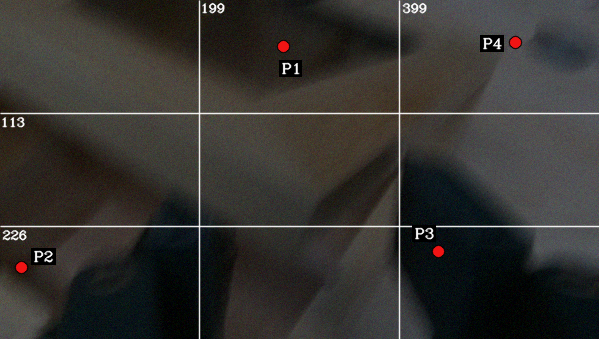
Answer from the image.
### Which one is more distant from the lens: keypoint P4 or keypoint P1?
keypoint P4

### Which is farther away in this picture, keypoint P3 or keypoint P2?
keypoint P2

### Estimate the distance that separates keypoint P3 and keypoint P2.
22.2cm

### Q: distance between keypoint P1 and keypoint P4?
20.7cm

